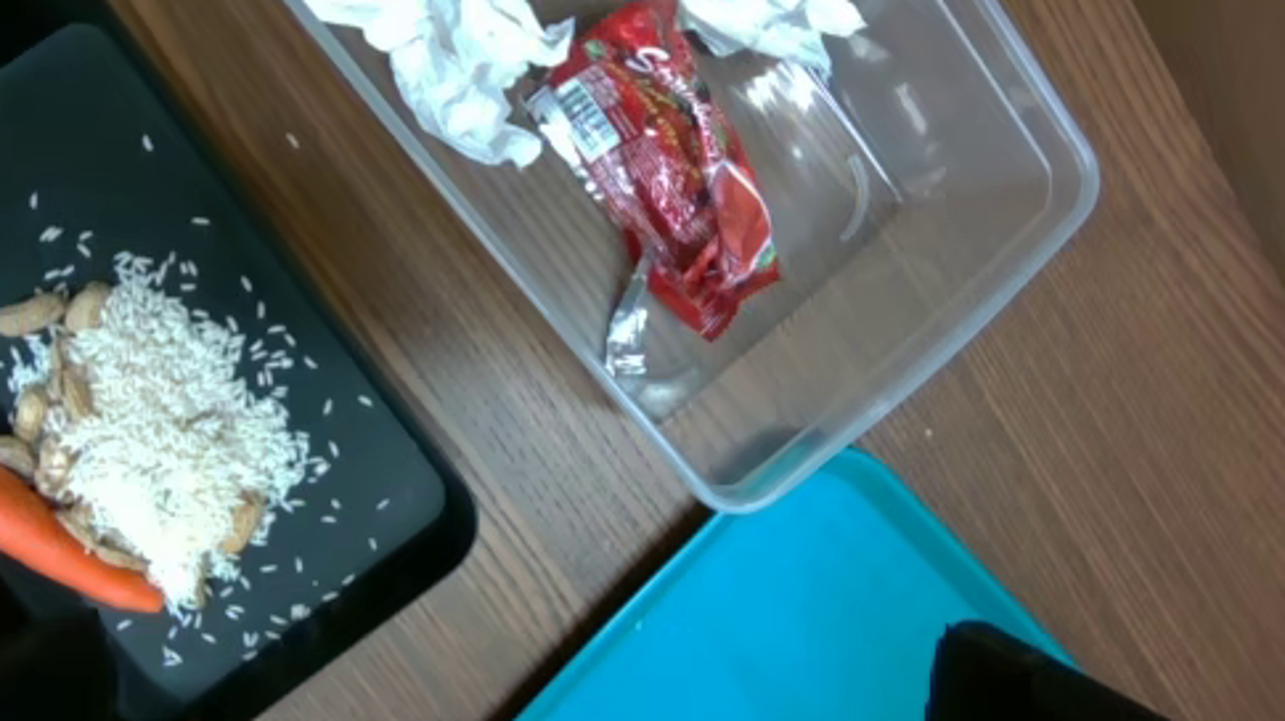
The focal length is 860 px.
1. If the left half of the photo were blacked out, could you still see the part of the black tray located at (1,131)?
no
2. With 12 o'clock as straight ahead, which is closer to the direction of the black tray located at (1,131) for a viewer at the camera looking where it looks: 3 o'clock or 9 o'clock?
9 o'clock
